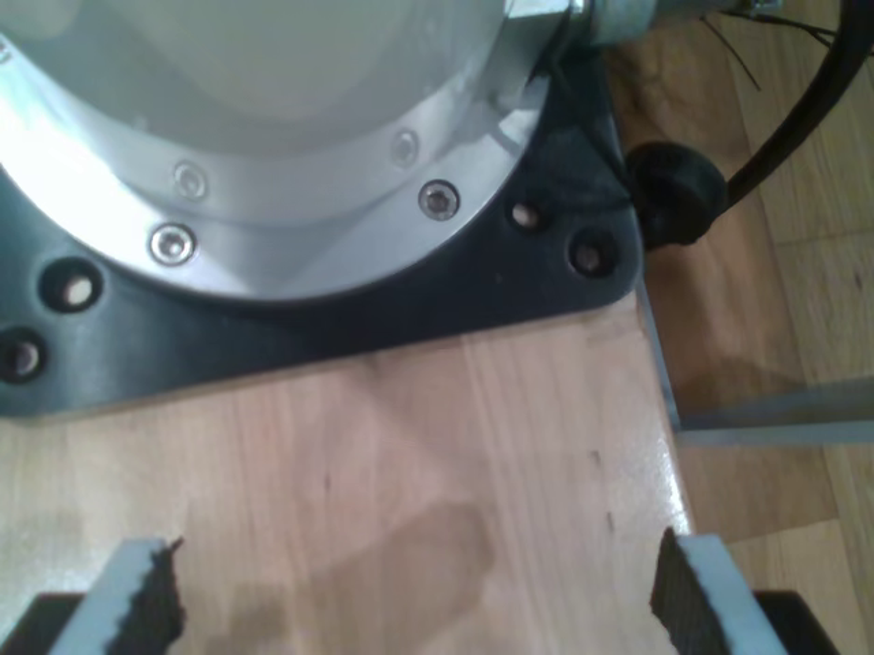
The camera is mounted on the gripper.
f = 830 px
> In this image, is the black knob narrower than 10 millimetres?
no
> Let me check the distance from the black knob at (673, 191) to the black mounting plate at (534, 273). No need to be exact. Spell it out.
thirty-six millimetres
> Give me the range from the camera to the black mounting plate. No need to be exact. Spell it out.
one hundred eighty-eight millimetres
